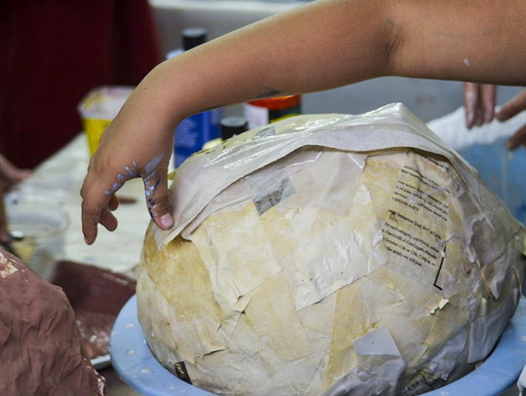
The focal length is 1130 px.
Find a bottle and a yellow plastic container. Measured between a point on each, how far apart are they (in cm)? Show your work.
Bottle: pixel (199, 121), depth ≈ 158.5 cm
Yellow plastic container: pixel (101, 111), depth ≈ 173.4 cm
Offset in the image plane ≈ 16.0 cm
Depth offset = 173.4 − 158.5 = 14.9 cm
Straight-line distance = √(offset in the image plane² + depth offset²) = √(16.0² + 14.9²) = 21.9 cm
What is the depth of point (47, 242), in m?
1.375
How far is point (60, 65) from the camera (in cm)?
225.4
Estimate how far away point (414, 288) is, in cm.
103.2
